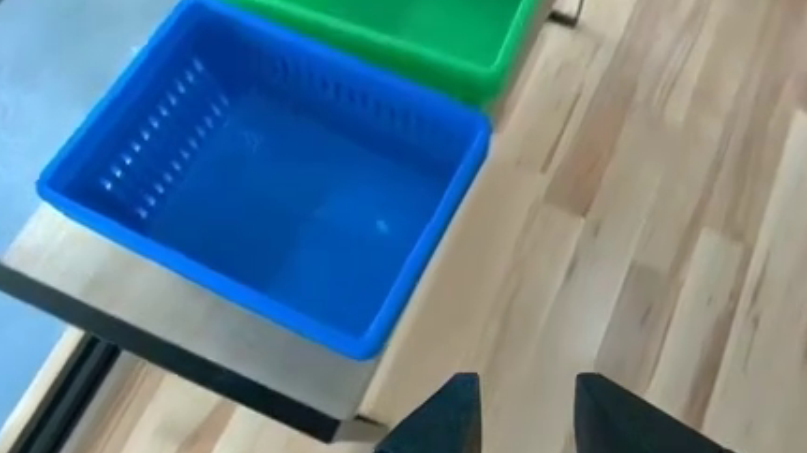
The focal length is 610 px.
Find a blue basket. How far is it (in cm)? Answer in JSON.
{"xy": [266, 163], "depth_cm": 31.2}
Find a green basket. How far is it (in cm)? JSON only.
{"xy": [422, 12], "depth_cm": 36.1}
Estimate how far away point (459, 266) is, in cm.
46.8
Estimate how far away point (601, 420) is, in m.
0.089
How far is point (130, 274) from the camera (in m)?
0.302
